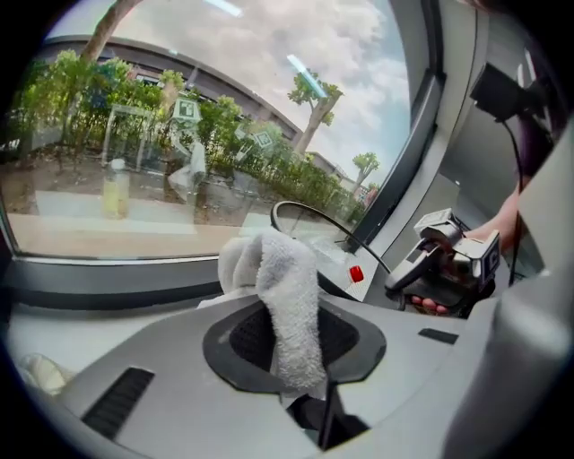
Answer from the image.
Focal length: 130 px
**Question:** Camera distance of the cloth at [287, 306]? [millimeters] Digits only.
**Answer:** 80

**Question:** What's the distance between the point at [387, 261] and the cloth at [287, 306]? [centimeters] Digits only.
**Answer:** 201.7

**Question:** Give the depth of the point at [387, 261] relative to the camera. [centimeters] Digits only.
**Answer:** 154.5

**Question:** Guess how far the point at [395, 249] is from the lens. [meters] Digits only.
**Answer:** 1.487

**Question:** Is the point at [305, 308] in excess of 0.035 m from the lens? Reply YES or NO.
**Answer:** YES

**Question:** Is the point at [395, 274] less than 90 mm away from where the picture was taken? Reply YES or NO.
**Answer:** NO

